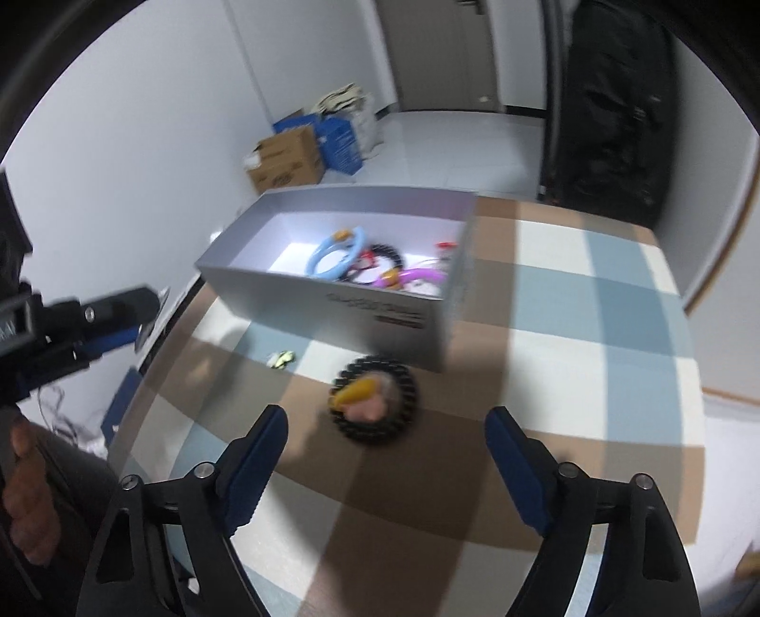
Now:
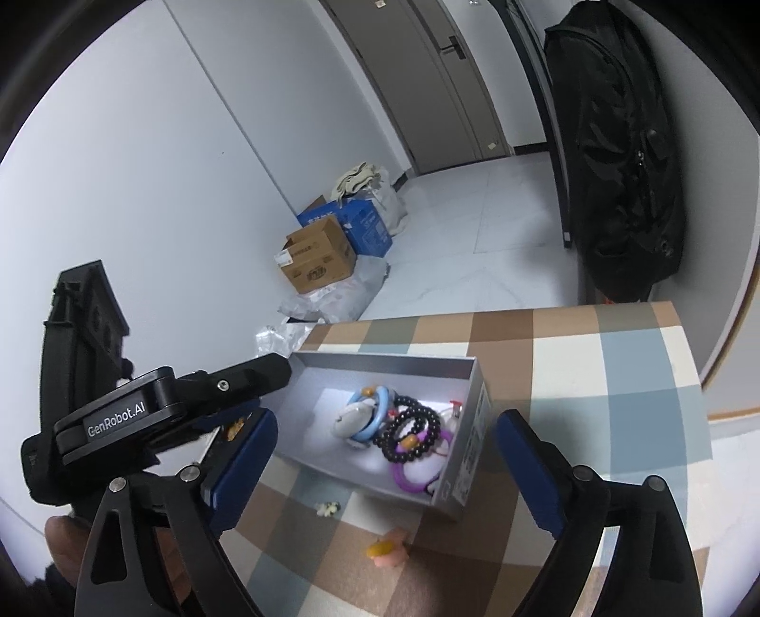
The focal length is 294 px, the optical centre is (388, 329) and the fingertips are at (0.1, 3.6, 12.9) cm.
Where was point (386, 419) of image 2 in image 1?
[361, 260]
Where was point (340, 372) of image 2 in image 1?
[314, 216]
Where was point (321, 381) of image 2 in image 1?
[290, 231]
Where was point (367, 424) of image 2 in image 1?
[339, 262]
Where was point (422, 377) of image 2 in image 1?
[408, 217]
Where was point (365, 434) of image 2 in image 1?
[336, 271]
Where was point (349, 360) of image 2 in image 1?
[328, 201]
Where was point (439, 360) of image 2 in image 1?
[430, 196]
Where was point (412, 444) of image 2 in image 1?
[392, 280]
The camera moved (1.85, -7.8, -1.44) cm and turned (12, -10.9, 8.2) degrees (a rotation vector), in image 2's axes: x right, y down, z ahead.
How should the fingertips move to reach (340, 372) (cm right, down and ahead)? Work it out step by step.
Match in image 1: (314, 216)
Lens distortion: too large to triangulate
Estimated depth ≈ 26.6 cm
Right of the camera = (x - centre x) * depth / focal length = (340 - 388) * 26.6 / 294 = -4.3 cm
Down from the camera = (y - centre y) * depth / focal length = (372 - 329) * 26.6 / 294 = 3.9 cm
From the fingertips = (right, down, depth) - fingertips = (-4.3, 3.9, 26.6) - (0.1, 3.6, 12.9) = (-4.4, 0.3, 13.7) cm
Between the fingers? no
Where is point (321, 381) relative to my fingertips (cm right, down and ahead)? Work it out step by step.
Match in image 1: (290, 231)
Lens distortion: too large to triangulate
Estimated depth ≈ 29.6 cm
Right of the camera ≈ -6.9 cm
Down from the camera ≈ 5.4 cm
From the fingertips = (right, down, depth) - fingertips = (-6.9, 5.4, 29.6) - (0.1, 3.6, 12.9) = (-7.0, 1.8, 16.7) cm
Between the fingers? no
